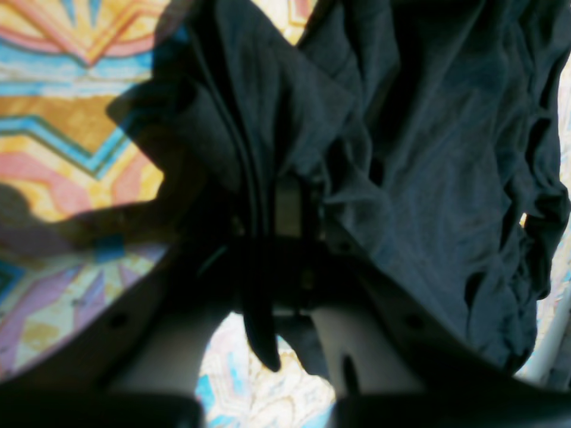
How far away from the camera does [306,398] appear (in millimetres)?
168

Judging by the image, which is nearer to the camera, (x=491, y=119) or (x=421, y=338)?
(x=421, y=338)

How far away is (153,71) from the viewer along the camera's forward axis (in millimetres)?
87

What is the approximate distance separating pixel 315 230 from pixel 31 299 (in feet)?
0.256

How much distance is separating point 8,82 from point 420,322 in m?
0.102

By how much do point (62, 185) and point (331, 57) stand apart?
0.096 meters

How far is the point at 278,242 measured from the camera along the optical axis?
94mm

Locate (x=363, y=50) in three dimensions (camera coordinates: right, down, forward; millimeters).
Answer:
(30, -63, 126)

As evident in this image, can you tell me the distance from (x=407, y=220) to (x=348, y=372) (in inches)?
4.40

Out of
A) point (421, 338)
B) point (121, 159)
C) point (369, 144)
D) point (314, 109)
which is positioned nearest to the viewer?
point (421, 338)

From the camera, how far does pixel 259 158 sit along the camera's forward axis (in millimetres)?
99

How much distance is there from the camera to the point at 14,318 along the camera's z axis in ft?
0.260

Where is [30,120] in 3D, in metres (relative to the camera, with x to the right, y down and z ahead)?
(-0.059, -0.022, 0.073)

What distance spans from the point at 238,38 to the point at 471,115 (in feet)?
0.506

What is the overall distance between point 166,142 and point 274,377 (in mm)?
115

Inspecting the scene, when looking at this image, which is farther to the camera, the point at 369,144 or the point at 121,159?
the point at 369,144

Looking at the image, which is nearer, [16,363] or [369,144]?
[16,363]

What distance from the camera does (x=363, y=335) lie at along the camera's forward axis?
7.2cm

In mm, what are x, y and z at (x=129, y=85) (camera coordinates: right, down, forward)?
(-41, -34, 84)

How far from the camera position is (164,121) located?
0.292ft

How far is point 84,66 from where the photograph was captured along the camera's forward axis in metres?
0.077

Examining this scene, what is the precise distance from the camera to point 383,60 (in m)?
0.135

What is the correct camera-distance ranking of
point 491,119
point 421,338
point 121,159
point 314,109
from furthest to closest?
point 491,119
point 314,109
point 121,159
point 421,338
